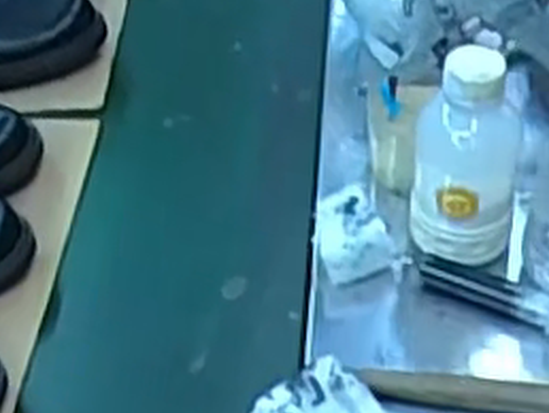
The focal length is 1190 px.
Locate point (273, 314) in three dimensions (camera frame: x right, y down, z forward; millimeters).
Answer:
(-1, 64, 713)

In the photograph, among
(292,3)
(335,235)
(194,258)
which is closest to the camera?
(335,235)

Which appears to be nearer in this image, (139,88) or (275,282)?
(275,282)

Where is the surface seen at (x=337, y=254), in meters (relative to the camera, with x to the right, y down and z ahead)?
(0.036, 0.027, 0.678)

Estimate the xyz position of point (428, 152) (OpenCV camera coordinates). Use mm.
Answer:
(85, -30, 656)

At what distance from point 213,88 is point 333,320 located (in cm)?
23.8

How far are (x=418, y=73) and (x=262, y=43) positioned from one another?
0.166 meters

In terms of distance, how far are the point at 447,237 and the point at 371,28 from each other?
0.196 metres

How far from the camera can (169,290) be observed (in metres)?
0.761

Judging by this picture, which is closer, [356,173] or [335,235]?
[335,235]

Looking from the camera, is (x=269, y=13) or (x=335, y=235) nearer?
(x=335, y=235)

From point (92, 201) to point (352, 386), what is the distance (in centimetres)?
28.9

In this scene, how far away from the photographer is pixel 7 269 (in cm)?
75.0

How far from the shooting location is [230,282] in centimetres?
73.8

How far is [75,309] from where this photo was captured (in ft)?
2.517

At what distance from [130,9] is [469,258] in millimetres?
394

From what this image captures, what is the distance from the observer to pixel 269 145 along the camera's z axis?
800mm

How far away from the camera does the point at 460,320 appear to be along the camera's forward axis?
671mm

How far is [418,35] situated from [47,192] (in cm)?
27.1

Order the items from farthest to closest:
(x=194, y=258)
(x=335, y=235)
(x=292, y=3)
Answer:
(x=292, y=3), (x=194, y=258), (x=335, y=235)

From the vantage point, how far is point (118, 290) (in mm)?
772

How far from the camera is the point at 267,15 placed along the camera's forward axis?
0.900 metres

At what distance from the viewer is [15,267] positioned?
2.474 ft
